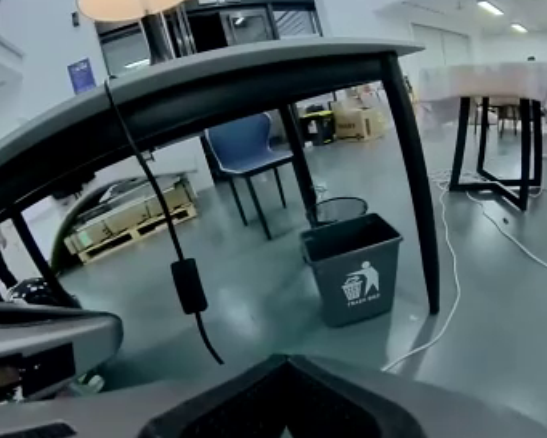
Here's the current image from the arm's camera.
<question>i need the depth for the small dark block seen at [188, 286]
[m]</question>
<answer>0.25</answer>
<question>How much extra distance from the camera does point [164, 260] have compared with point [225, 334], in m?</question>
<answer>0.75</answer>
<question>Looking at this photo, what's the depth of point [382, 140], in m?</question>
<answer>3.32</answer>
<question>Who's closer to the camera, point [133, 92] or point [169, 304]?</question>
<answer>point [133, 92]</answer>
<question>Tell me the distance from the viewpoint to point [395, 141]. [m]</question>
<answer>3.03</answer>
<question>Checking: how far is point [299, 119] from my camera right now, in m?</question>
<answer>4.11</answer>
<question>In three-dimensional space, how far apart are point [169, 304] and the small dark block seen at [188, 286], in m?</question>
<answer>1.03</answer>
